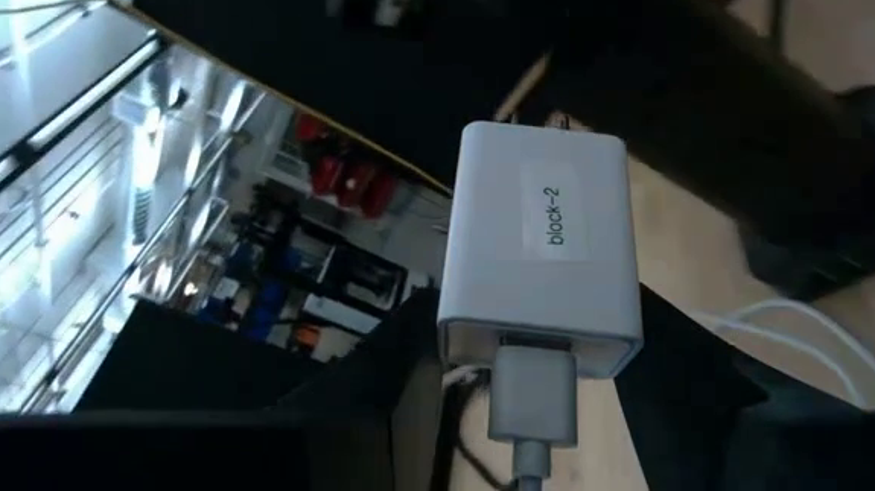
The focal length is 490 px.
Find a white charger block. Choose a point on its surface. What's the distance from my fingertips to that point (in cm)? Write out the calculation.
Where the fingertips would meet: pixel (521, 308), depth ≈ 11.0 cm
White charger block: pixel (540, 263), depth ≈ 8.7 cm
Ahead = object depth - fingertip depth = 8.7 - 11.0 = -2.3 cm
Right of the fingertips ≈ 0.1 cm
Down from the fingertips ≈ -1.2 cm
Straight-line distance = sqrt(ahead^2 + right^2 + down^2) = sqrt((-2.3)^2 + 0.1^2 + (-1.2)^2) = 2.6 cm
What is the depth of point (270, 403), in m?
2.90
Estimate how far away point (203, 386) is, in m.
2.77
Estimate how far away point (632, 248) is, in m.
0.09
